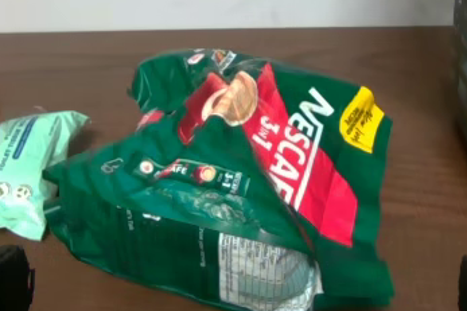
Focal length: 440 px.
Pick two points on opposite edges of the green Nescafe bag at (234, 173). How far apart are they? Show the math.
Real span ≈ 18.0 cm
Edges: (199, 300), (267, 59)
Span in pixels = sqrt((267 - 199)^2 + (300 - 59)^2) = 250 px
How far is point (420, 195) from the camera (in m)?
0.335
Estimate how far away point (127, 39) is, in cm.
62.2
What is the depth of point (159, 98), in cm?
34.9
